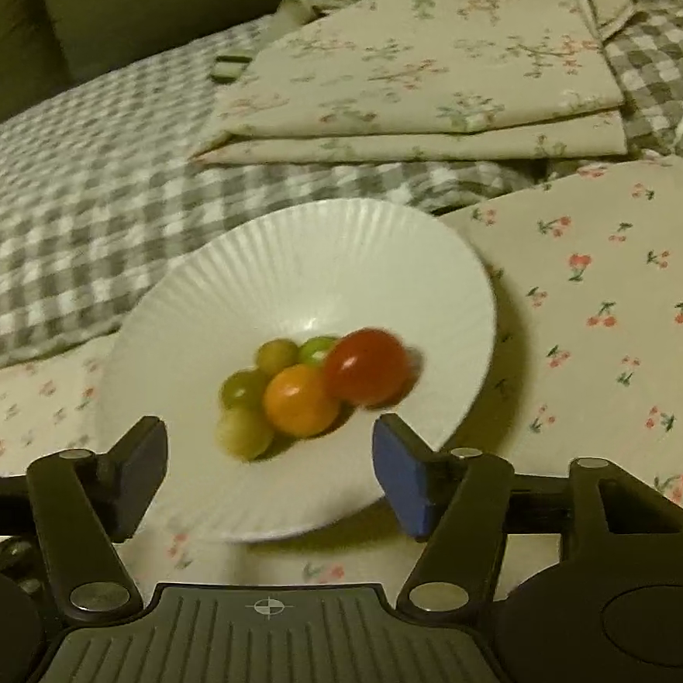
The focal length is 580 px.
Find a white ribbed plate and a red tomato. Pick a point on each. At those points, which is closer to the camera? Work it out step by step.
White ribbed plate: pixel (394, 250), depth ≈ 31.1 cm
Red tomato: pixel (365, 367), depth ≈ 24.6 cm
Depths: 24.6 < 31.1
Closer to the camera: red tomato
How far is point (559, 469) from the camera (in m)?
0.214
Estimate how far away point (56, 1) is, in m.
0.789
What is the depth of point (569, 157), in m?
0.312
